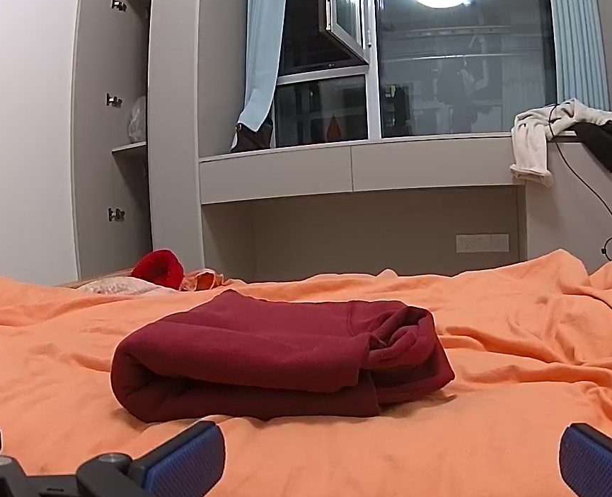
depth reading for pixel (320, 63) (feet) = 9
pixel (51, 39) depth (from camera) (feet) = 7
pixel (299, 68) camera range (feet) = 9
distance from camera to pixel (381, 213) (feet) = 8
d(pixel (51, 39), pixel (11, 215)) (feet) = 3
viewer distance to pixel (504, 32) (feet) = 9
